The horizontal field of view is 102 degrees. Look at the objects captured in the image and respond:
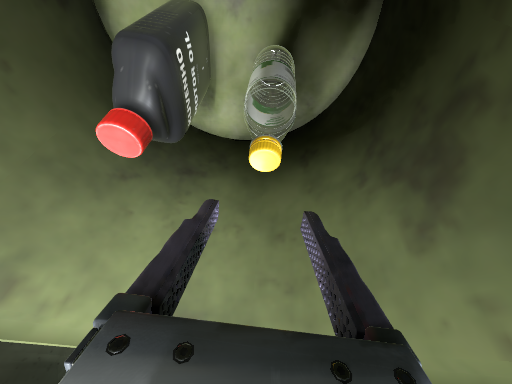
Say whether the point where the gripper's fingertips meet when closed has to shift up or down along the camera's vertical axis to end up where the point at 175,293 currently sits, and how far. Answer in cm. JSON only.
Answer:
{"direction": "down", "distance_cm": 2.2}

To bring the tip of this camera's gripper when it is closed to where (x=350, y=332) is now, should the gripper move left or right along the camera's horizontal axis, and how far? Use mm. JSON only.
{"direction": "right", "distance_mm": 30}

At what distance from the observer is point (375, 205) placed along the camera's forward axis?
203 mm

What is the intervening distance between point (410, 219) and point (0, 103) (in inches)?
14.90

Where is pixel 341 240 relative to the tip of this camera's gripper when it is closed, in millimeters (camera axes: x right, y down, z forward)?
(88, 34, 54)

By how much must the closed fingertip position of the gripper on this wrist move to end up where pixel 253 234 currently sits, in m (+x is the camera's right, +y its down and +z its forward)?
(-0.007, 0.043, 0.129)

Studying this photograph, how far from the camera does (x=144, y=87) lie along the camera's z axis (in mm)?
186

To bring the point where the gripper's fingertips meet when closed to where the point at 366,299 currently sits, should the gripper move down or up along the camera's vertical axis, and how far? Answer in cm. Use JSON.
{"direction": "down", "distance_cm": 2.5}

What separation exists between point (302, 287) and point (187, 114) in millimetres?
245

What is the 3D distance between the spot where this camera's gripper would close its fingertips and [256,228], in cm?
13.8

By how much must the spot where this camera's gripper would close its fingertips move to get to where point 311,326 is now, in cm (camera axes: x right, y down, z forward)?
(5.0, 11.1, 3.2)

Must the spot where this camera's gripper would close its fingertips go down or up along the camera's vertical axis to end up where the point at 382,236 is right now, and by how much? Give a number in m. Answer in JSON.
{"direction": "down", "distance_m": 0.021}

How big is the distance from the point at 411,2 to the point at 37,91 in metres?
0.385

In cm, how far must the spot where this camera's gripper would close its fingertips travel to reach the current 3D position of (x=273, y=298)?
12.4

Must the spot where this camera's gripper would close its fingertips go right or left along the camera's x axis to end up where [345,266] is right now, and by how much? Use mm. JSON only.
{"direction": "right", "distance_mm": 41}

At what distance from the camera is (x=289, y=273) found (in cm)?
24.3

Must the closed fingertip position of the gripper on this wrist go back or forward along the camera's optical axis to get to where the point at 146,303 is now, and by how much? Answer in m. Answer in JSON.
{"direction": "back", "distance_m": 0.100}

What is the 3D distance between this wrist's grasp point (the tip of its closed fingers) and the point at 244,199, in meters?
0.174

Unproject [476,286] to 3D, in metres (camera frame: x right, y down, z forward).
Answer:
(0.124, 0.053, 0.116)

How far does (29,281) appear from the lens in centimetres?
19.3
